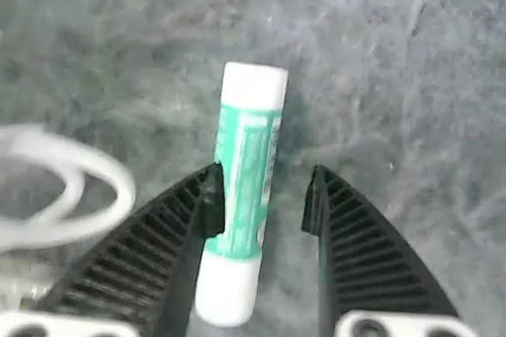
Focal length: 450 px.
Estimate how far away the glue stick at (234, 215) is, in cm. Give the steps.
Physical size ≈ 8.3 cm
Edge pixels: (219, 325), (257, 64)
Apparent size = √((257 − 219)² + (325 − 64)²) = 264 px
Depth = focal length × physical size ÷ apparent size = 450 × 8.3 ÷ 264 = 14.1 cm
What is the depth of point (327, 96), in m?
0.153
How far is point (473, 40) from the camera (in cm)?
15.0
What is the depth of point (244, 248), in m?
0.141
